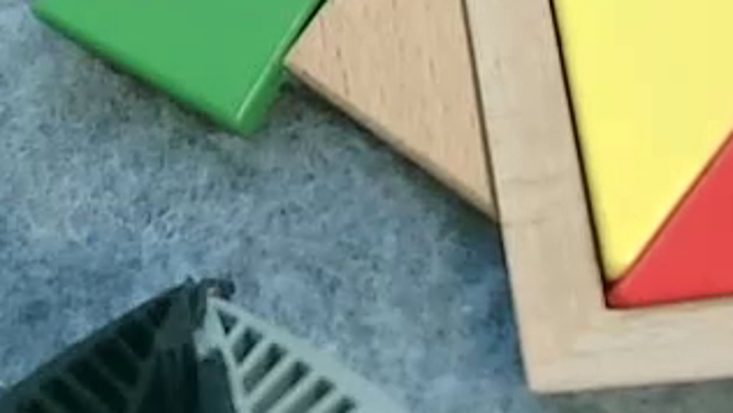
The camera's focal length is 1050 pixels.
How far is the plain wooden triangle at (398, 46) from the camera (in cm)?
13.8
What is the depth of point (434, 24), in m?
0.137
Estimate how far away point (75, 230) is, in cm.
15.5
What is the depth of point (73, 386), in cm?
11.0
